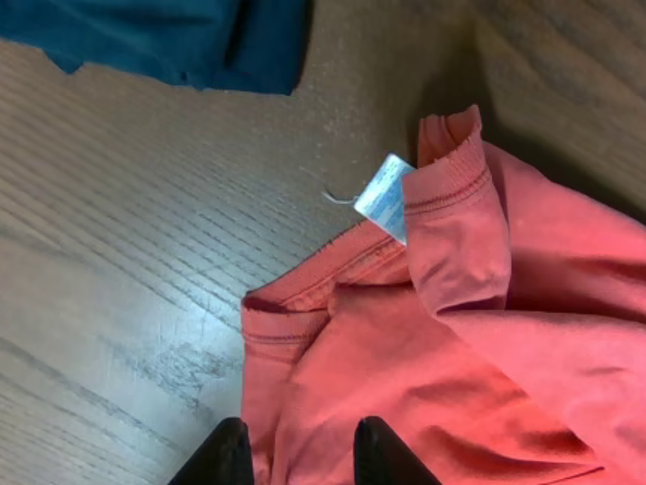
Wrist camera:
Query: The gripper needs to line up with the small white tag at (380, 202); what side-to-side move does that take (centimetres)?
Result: right: 3.8
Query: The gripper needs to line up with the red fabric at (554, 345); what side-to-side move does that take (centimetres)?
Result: right: 11.7
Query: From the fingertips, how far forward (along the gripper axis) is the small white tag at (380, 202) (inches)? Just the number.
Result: 6.2
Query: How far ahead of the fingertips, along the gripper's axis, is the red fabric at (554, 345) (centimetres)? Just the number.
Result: 11.5
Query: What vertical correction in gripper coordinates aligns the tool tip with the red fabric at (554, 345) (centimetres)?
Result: down: 5.7
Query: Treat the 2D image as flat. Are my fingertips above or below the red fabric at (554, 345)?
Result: below
